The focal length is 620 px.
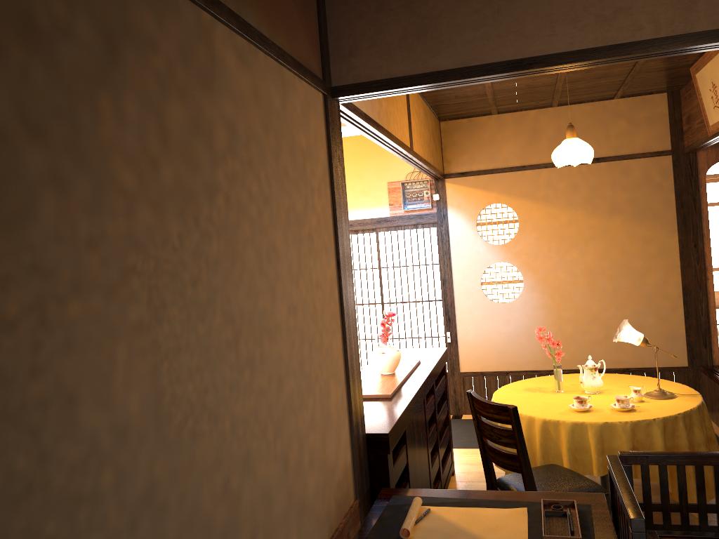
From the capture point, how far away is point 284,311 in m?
2.00

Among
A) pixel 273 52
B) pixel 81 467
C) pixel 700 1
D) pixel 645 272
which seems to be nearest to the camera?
pixel 81 467

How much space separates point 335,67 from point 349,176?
4023 millimetres

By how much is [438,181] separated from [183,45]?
16.7ft

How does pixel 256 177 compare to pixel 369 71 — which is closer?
pixel 256 177

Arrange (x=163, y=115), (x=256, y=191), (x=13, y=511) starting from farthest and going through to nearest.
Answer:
(x=256, y=191), (x=163, y=115), (x=13, y=511)

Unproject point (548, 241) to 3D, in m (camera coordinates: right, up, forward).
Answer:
(1.88, 0.10, 6.17)

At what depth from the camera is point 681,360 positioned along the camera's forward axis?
5890 millimetres

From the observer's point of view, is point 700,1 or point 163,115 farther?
point 700,1

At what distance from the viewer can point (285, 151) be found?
6.92 ft

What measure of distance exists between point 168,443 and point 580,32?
6.82 ft

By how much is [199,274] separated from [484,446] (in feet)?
8.02

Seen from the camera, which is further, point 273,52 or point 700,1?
point 700,1

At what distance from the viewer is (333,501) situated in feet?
7.59

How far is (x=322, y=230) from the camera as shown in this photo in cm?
244

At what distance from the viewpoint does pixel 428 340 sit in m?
8.27

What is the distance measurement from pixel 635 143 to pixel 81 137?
19.1 ft

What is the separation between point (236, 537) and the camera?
1577 mm

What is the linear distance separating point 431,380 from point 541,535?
190cm

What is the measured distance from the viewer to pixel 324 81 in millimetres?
2564

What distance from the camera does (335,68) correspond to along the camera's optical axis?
266 centimetres

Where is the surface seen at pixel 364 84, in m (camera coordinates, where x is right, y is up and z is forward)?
(0.02, 0.70, 2.62)

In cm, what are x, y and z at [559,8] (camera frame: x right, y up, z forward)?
(78, 95, 242)
